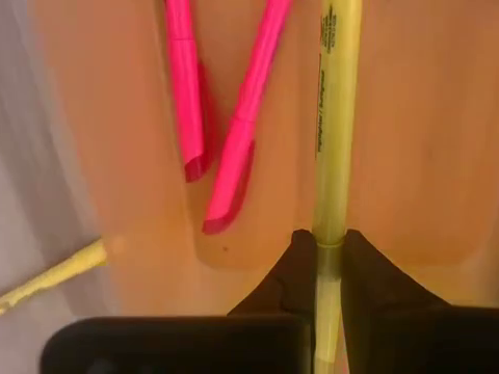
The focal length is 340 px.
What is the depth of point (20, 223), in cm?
18.2
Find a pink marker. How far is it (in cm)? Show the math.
Position in the image: (183, 57)
Endpoints: (172, 91), (199, 88)
Span in pixels = √((199 - 172)² + (91 - 88)²) = 27 px
Actual span ≈ 1.2 cm
Distance = focal length · actual span / span in pixels = 340 · 1.2 / 27 = 15.1 cm
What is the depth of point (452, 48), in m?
0.153
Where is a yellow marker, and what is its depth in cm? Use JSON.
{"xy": [340, 15], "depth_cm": 8.0}
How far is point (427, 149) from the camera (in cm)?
17.3
